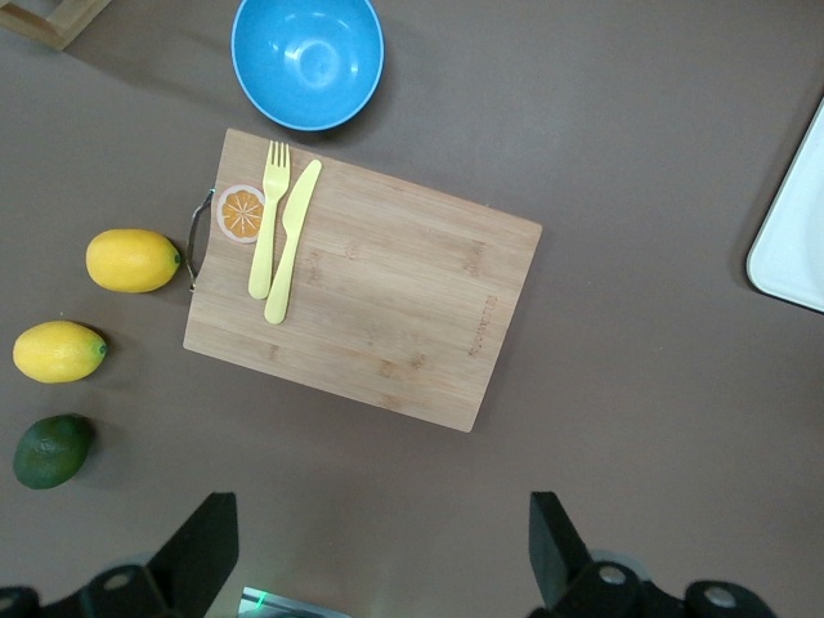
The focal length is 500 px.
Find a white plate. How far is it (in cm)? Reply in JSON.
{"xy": [786, 264], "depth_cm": 51.4}
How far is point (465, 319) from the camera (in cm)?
52.5
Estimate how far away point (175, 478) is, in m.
0.59
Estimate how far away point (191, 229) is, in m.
0.52
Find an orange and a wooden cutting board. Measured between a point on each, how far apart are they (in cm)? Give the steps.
Orange: at (241, 200), depth ~ 50.1 cm
Wooden cutting board: at (410, 271), depth ~ 51.5 cm
Offset in the image plane ~ 18.4 cm
Depth offset = 51.5 - 50.1 = 1.4 cm
Straight-line distance = sqrt(offset in the image plane**2 + depth offset**2) = sqrt(18.4**2 + 1.4**2) = 18.5 cm
